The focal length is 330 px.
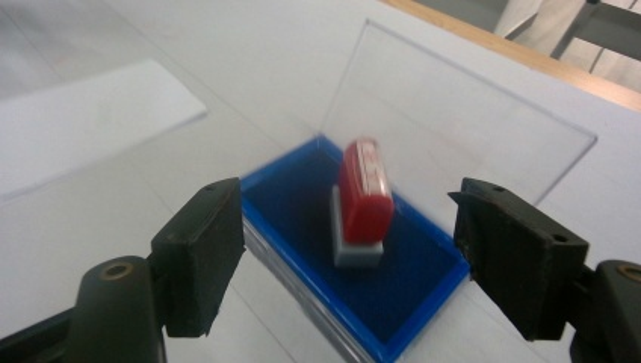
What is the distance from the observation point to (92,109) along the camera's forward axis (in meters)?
0.264

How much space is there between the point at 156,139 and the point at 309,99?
5.19 inches

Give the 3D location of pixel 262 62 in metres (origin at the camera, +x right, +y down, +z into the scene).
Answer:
(-0.058, -0.119, 0.331)

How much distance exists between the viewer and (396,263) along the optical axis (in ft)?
0.593

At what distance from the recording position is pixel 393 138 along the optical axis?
0.245m

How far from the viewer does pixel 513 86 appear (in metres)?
0.345

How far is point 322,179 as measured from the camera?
0.217 m

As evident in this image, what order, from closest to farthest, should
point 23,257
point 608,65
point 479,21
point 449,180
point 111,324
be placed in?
1. point 111,324
2. point 23,257
3. point 449,180
4. point 479,21
5. point 608,65

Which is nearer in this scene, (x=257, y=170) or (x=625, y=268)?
(x=625, y=268)

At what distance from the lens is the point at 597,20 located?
1254 mm

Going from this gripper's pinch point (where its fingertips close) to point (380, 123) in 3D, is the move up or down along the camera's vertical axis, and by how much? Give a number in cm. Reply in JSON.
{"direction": "up", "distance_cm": 4.9}

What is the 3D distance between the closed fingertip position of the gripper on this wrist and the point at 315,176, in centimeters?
10.7

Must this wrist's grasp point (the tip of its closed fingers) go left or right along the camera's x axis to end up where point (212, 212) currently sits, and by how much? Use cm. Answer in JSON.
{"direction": "left", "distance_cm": 3.5}

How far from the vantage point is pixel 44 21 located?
0.351 metres

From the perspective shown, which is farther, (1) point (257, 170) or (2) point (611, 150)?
(2) point (611, 150)

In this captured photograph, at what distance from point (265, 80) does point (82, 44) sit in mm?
193

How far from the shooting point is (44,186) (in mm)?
211

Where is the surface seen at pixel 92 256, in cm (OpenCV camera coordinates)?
(-12.7, 4.2, 18.3)

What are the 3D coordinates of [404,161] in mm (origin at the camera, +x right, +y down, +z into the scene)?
(65, -15, 252)

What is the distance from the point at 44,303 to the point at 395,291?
7.05 inches

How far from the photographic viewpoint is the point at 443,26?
471 mm

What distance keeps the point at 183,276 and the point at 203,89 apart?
0.259 m

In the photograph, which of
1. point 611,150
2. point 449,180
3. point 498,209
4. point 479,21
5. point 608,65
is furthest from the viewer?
point 608,65

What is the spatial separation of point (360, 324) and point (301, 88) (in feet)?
0.720

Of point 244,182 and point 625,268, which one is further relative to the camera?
point 244,182

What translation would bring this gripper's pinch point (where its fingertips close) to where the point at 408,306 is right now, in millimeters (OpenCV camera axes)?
(36, 57, 54)

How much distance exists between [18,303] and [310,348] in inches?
5.85
